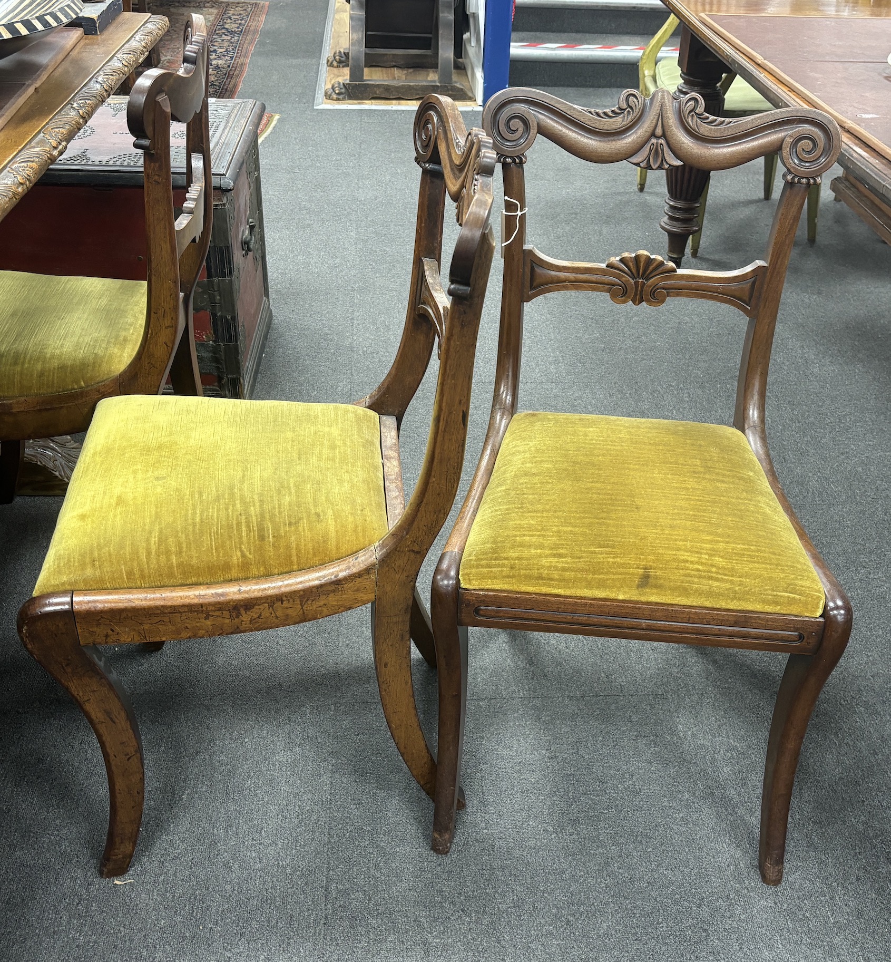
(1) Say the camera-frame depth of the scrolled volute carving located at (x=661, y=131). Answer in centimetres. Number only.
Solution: 174.2
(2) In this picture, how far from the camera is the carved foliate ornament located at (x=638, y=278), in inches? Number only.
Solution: 71.0
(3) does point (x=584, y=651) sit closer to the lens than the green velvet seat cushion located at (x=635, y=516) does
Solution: Nope
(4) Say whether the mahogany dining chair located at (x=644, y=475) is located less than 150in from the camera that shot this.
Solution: Yep
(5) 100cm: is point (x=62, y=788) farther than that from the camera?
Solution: Yep
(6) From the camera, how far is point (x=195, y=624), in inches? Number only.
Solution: 60.8
